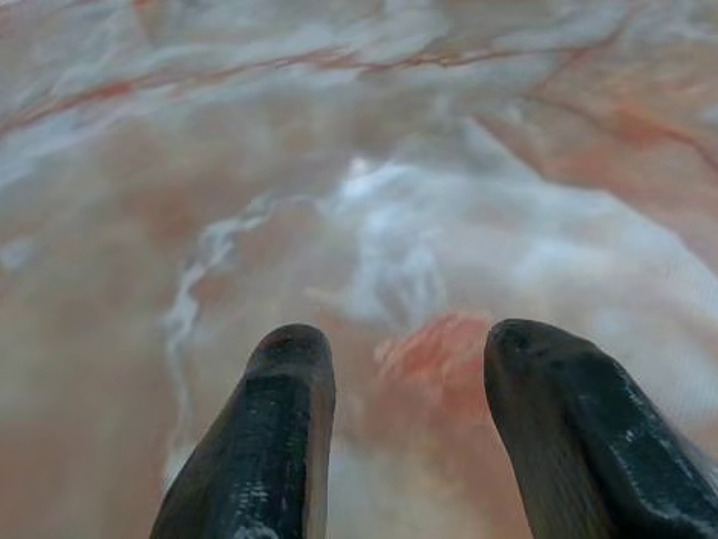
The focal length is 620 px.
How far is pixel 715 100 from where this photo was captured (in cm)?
24.1

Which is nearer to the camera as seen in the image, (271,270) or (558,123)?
(271,270)

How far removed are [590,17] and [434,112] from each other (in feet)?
0.322

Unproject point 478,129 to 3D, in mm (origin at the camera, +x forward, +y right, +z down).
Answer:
(257, 49, -57)

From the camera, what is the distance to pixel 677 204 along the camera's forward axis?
20.8 cm

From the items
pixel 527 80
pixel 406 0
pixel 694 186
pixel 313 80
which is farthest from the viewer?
pixel 406 0

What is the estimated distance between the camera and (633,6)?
29.9 cm

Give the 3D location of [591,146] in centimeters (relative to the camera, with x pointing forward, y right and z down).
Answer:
(23.6, 8.8, -4.6)

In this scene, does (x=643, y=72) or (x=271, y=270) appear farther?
(x=643, y=72)

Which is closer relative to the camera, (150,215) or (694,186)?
(694,186)

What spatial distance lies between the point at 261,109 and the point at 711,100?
193 millimetres

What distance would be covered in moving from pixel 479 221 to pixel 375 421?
86mm

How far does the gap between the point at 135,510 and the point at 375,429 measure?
0.234ft

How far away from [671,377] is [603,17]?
0.202m

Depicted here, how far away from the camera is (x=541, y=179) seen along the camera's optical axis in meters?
0.229

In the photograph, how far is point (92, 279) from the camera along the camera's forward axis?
239 millimetres

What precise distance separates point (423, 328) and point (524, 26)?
0.616ft

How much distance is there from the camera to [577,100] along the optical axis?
0.845 ft

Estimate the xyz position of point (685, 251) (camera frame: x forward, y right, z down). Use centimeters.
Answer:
(19.3, 10.1, -0.5)

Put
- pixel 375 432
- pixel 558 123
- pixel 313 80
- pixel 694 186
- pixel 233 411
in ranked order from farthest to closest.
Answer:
pixel 313 80 > pixel 558 123 > pixel 694 186 > pixel 375 432 > pixel 233 411

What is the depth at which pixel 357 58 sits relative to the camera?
1.039 feet

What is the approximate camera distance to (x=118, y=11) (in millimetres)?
433

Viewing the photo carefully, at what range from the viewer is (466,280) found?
0.662 feet
